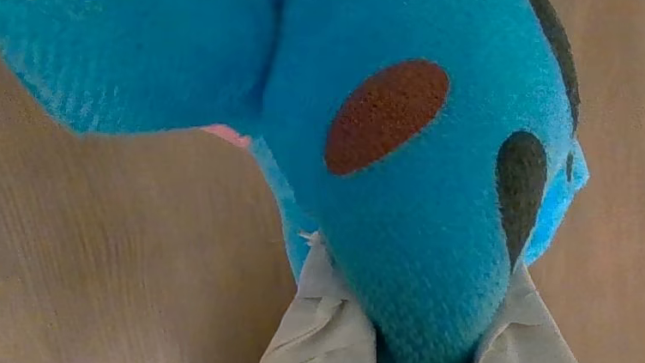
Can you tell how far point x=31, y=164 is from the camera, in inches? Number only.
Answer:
23
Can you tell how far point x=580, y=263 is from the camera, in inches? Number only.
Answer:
35
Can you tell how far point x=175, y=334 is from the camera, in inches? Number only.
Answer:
26
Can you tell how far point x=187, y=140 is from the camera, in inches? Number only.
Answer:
25
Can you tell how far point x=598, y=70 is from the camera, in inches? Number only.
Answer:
34
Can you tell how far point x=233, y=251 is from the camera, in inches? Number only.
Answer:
27
